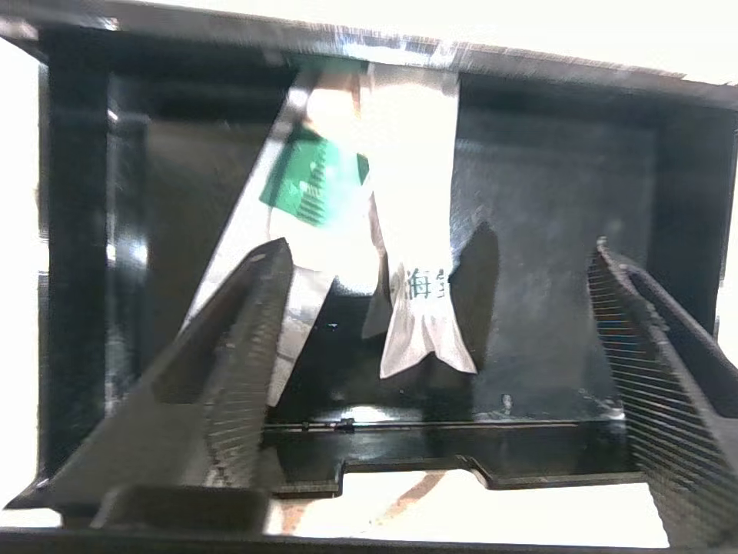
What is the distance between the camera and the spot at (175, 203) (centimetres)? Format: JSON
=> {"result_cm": 16.8}
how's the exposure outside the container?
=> It's overexposed, with the area around the container mostly blown out to white.
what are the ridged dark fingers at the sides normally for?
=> They're gripper fingers, used to grasp and hold objects.
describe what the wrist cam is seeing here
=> The view looks down into a black bin between two dark, ridged gripper fingers. Two long, thin packets lie in the left and middle of the bin, and the right part of it is empty. The surroundings outside the bin are bright white.
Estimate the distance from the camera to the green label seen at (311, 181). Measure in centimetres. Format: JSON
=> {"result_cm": 16.7}
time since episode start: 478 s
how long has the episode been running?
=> It has been running for 478 s.
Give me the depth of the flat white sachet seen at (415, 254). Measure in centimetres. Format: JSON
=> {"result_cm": 16.5}
